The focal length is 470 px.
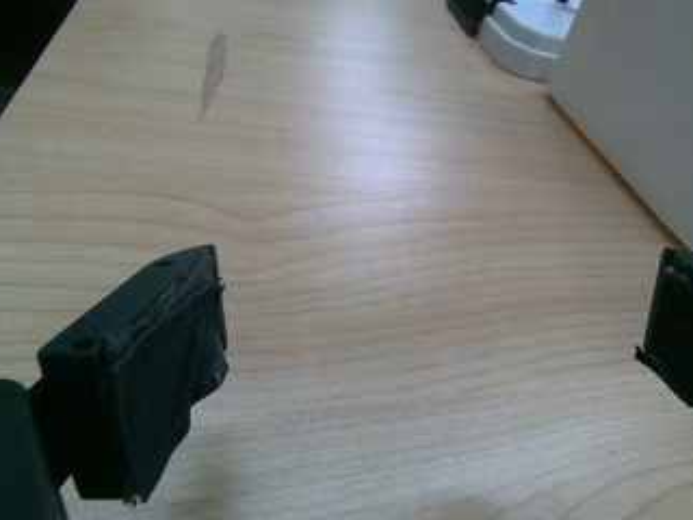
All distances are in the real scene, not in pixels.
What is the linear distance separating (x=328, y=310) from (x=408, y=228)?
0.171 feet

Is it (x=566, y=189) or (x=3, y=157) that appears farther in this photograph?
(x=566, y=189)

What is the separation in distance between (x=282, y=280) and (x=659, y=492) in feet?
0.405

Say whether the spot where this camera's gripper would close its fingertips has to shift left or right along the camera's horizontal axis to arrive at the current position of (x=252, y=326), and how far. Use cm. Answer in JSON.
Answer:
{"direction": "left", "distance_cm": 4.7}

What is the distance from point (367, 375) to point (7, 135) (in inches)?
6.17

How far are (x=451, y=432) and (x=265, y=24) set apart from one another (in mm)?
263

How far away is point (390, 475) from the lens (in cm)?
11.4

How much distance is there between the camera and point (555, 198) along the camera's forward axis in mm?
211

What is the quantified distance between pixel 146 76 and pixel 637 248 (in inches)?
9.27

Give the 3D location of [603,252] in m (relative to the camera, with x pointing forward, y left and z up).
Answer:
(0.189, -0.108, 0.003)

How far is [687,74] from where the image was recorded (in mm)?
193

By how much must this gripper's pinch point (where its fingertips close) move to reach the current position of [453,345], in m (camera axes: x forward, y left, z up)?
(0.032, -0.014, -0.019)

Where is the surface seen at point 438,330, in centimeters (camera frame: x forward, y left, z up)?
(14.7, -2.9, -2.2)

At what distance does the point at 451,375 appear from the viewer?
0.136 m

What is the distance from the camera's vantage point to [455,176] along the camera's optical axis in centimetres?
20.9

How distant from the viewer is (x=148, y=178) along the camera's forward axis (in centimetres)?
17.5

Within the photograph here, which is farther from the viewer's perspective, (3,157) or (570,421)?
(3,157)

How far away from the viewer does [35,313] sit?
0.131 metres

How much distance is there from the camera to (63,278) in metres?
0.141

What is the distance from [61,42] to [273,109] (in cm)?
10.6

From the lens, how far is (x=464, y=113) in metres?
0.255

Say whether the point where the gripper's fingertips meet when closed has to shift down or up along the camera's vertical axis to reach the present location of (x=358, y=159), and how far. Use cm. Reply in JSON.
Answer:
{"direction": "up", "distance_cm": 5.2}

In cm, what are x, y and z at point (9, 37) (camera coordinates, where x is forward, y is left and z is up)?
(112.1, 75.1, 49.8)

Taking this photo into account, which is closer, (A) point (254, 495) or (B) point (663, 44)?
(A) point (254, 495)

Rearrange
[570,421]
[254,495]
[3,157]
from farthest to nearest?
[3,157] → [570,421] → [254,495]

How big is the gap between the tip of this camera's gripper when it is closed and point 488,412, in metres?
0.044

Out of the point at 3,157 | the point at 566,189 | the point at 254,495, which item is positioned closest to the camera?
the point at 254,495
